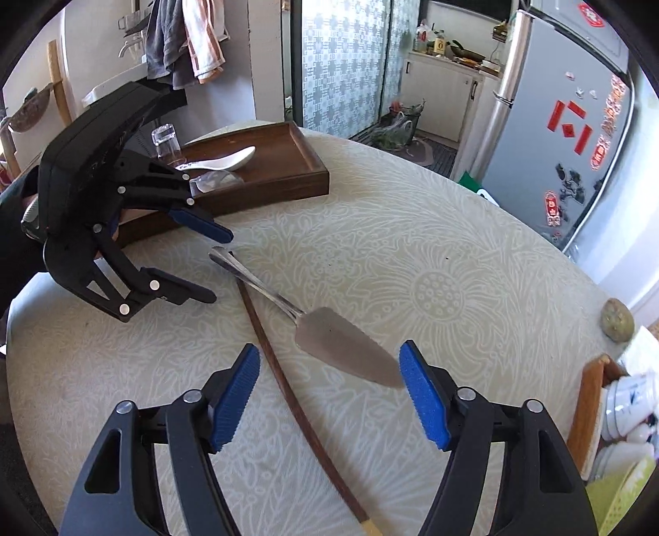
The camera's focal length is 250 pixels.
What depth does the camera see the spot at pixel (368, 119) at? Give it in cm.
139.1
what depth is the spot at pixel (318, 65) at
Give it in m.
0.753
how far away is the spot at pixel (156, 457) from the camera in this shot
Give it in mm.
106
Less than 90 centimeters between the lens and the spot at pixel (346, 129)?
Nope
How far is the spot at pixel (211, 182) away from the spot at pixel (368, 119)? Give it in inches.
60.2
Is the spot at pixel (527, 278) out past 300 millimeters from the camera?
Nope
